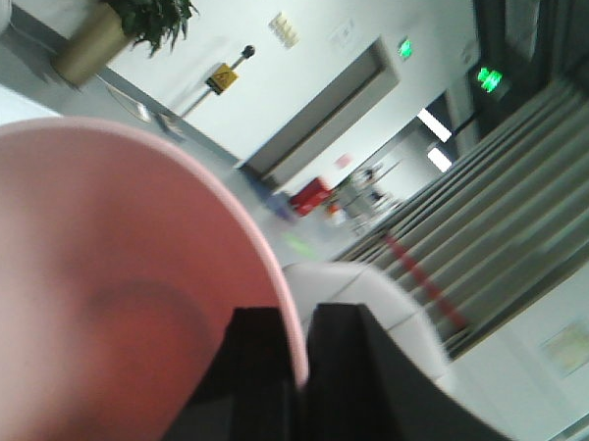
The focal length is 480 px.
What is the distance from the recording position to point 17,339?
149 millimetres

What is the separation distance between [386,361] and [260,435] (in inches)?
1.06

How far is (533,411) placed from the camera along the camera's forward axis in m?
2.583

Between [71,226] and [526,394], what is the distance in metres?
2.939

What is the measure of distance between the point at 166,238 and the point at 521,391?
2930mm

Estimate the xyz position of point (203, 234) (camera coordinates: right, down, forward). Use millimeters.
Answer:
(-25, 4, 132)

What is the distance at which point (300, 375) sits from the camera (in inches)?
3.57

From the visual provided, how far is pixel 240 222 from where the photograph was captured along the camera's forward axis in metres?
0.107

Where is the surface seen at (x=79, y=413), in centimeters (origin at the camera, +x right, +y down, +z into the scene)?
(-6.6, 5.9, 15.1)

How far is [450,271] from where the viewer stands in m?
3.675

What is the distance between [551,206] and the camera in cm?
345.6

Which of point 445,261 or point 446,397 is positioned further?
point 445,261

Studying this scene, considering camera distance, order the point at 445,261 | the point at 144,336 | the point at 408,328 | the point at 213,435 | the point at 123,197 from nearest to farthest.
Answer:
the point at 213,435
the point at 123,197
the point at 144,336
the point at 408,328
the point at 445,261

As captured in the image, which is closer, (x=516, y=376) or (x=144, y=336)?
(x=144, y=336)

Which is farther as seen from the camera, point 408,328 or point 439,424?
point 408,328

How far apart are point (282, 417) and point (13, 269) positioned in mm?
108

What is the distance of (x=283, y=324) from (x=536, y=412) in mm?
2947

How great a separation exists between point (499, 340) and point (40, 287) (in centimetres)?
294.6

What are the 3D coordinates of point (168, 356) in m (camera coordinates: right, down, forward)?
(-0.040, 0.043, 0.153)

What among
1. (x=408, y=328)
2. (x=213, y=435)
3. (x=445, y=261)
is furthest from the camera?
(x=445, y=261)

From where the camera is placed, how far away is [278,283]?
0.328 ft

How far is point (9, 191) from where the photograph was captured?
0.129 meters

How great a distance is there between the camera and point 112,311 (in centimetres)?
15.7
